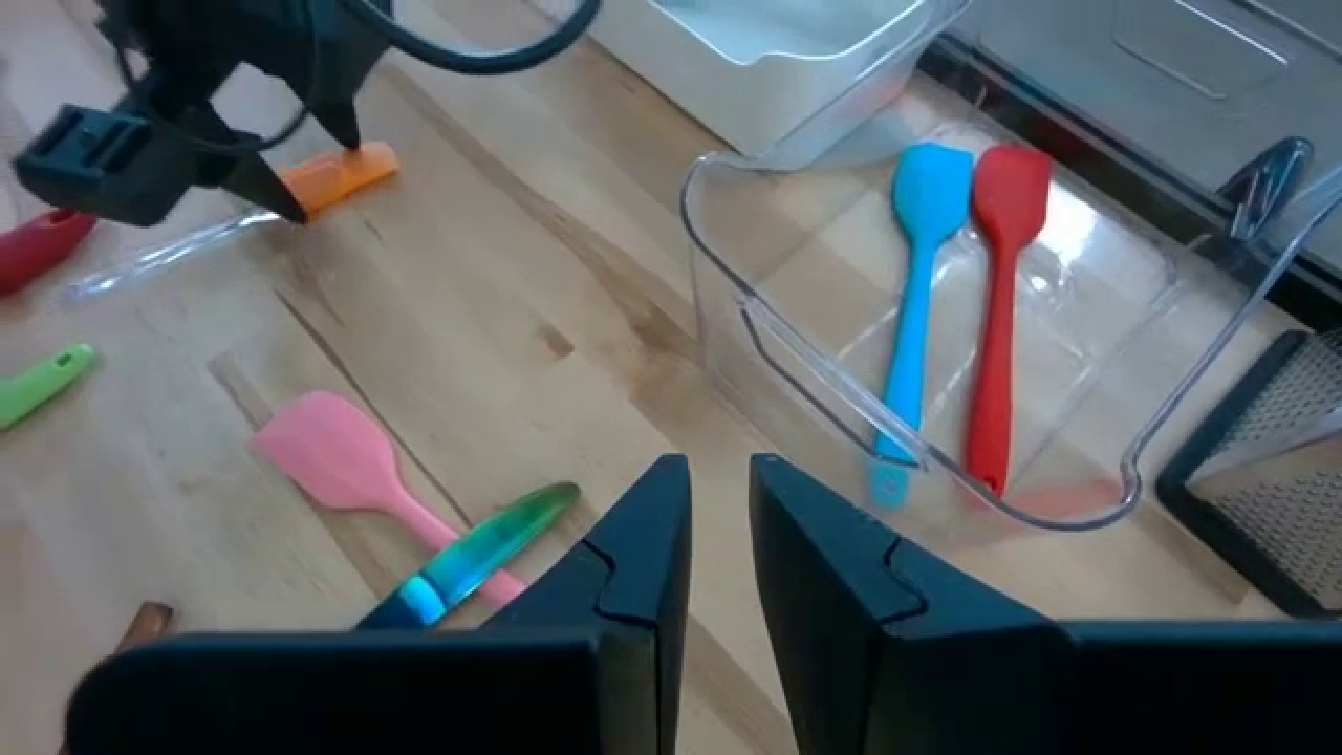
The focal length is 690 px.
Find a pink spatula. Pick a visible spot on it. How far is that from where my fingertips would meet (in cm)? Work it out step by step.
Where the fingertips would meet: pixel (733, 489), depth ~ 10.9 cm
Pink spatula: pixel (323, 441), depth ~ 29.6 cm
Forward = object depth - fingertip depth = 29.6 - 10.9 = 18.7 cm
Right of the fingertips ~ -16.0 cm
Down from the fingertips ~ 1.1 cm
Straight-line distance = sqrt(forward**2 + right**2 + down**2) = sqrt(18.7**2 + (-16.0)**2 + 1.1**2) = 24.6 cm
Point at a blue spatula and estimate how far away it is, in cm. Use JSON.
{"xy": [934, 175], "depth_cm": 36.0}
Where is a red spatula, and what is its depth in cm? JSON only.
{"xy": [1013, 175], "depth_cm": 36.2}
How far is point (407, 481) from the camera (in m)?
0.293
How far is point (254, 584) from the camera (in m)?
0.274
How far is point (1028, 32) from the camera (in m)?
0.362
